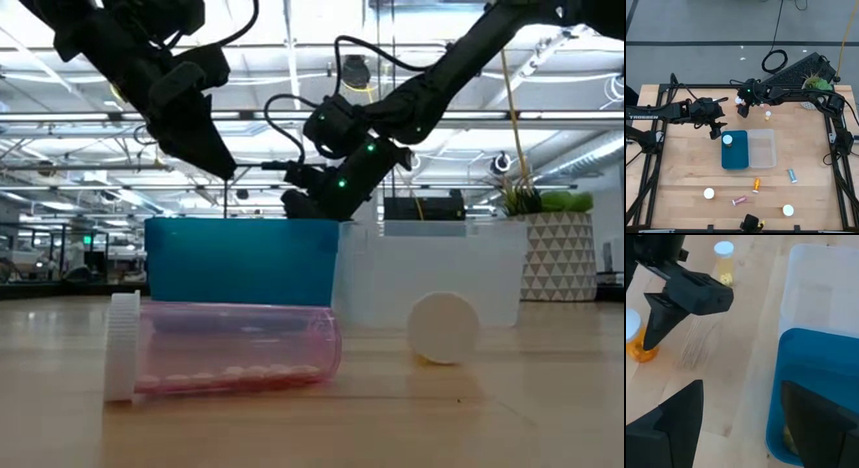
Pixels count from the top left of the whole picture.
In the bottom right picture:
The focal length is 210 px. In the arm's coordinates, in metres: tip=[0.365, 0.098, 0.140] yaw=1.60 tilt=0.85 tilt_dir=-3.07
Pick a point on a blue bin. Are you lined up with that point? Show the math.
Blue bin: pixel (852, 365)
Spot straight below the gripper: (740, 431)
Error right in the image: about 0.134 m
Error up in the image: about 0.068 m
Image right, in the arm's axes = (cos(yaw), sin(yaw)) = (cos(1.60), sin(1.60)) = (-0.029, 1.000)
Image up, in the arm's axes = (-sin(yaw), cos(yaw)) = (-1.000, -0.029)
Move = error right * image right + error up * image up = 0.134 * (-0.029, 1.000) + 0.068 * (-1.000, -0.029) = (-0.072, 0.132) m
Target = tip + move = (0.365, 0.098) + (-0.072, 0.132) = (0.293, 0.230) m
Length of the move = sqrt((-0.072)^2 + 0.132^2) = 0.150 m
Lined up (within 0.02 m)? 0.150 >= 0.02, so no
